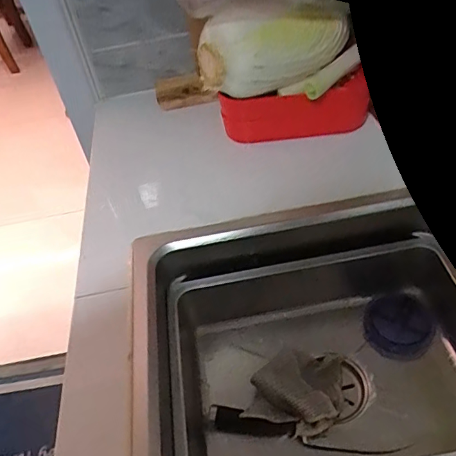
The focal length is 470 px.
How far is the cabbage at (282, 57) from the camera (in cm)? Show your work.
Endpoints: (197, 47), (344, 46)
Physical span: about 22.1 cm
Apparent span = sqrt((344 - 197)^2 + (47 - 46)^2) = 147 px
Distance from the camera = focal length * physical span / apparent span = 470 * 22.1 / 147 = 70.7 cm
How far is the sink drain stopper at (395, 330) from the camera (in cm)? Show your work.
Endpoints: (363, 327), (436, 327)
Physical span: about 9.5 cm
Apparent span = 436 - 363 = 73 px
Distance from the camera = focal length * physical span / apparent span = 470 * 9.5 / 73 = 61.2 cm
